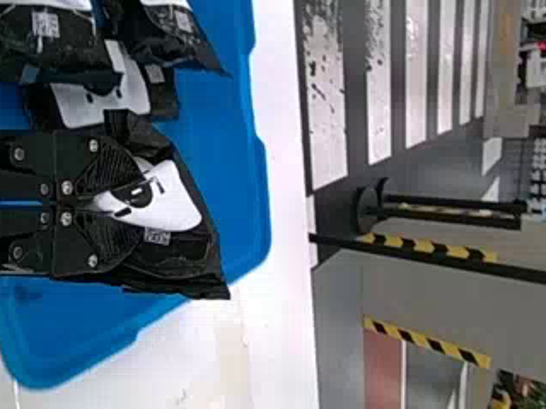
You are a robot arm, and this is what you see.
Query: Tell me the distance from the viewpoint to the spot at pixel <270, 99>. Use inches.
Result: Around 18.3 in.
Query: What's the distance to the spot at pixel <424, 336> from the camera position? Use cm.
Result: Around 244.6 cm.
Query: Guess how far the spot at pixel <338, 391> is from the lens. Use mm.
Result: Around 2540 mm.
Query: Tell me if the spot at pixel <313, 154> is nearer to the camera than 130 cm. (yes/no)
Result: No.
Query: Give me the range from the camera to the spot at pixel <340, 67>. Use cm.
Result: Around 213.0 cm.
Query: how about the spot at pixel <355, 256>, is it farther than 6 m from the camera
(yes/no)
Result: No.
